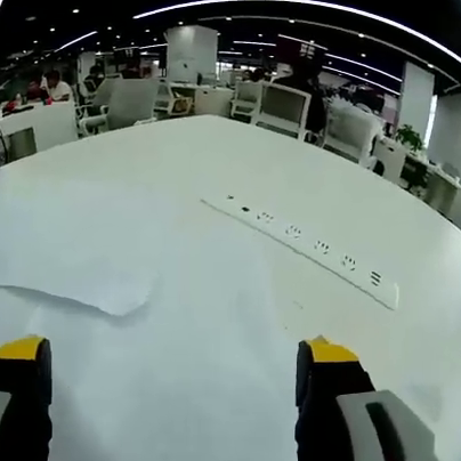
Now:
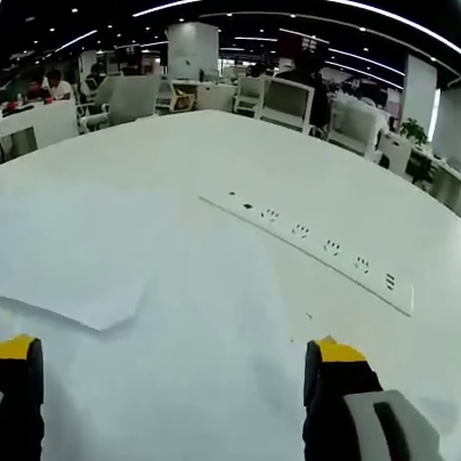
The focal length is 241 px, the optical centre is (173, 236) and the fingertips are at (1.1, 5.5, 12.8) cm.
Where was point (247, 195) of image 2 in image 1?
[244, 199]
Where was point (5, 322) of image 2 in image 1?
[23, 313]
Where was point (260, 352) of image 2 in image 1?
[256, 349]
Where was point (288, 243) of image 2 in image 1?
[281, 243]
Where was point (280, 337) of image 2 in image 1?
[274, 333]
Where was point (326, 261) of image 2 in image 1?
[317, 259]
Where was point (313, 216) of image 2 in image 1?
[307, 219]
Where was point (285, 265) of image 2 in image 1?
[279, 262]
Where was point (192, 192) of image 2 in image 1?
[191, 195]
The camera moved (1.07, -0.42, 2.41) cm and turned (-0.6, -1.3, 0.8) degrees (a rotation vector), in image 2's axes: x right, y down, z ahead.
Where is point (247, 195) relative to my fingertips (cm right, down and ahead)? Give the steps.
Same point in image 1: (244, 199)
Lens distortion: small
With the camera's turn undone = (244, 199) rotated by (0.6, 1.3, -0.8) degrees = (250, 195)
Parallax in x = 250 − 247 = 3 px, too small to triangulate
Estimated depth ≈ 31.0 cm
Right of the camera ≈ 9.8 cm
Down from the camera ≈ -5.4 cm
Offset = (right, down, depth) − fingertips = (9.8, -5.4, 31.0) − (1.1, 5.5, 12.8) = (8.7, -10.9, 18.2) cm
Is that point where the fingertips would close? no
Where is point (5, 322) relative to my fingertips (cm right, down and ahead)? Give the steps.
Same point in image 1: (23, 313)
Lens distortion: too large to triangulate
Estimated depth ≈ 15.1 cm
Right of the camera ≈ -13.7 cm
Down from the camera ≈ 7.0 cm
Offset = (right, down, depth) − fingertips = (-13.7, 7.0, 15.1) − (1.1, 5.5, 12.8) = (-14.8, 1.5, 2.3) cm
Is that point where the fingertips would close? no
